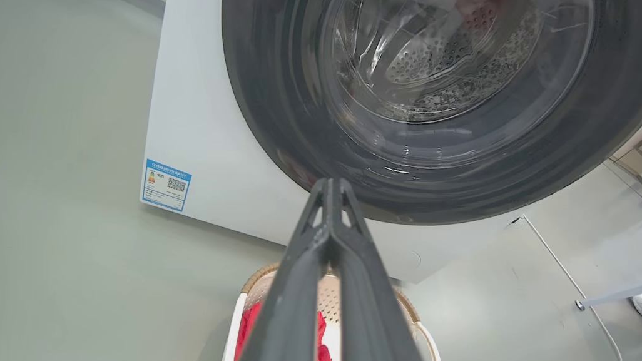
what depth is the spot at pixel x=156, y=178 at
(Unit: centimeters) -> Around 52.4 cm.
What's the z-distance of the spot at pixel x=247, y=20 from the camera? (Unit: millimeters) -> Around 306 mm.
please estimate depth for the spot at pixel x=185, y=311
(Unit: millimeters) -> Around 477 mm.
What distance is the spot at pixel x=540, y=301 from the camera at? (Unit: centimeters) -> Around 99.2 cm.
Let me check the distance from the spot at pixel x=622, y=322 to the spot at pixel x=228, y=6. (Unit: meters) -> Around 1.750 m.
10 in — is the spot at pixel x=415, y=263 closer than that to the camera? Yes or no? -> No.
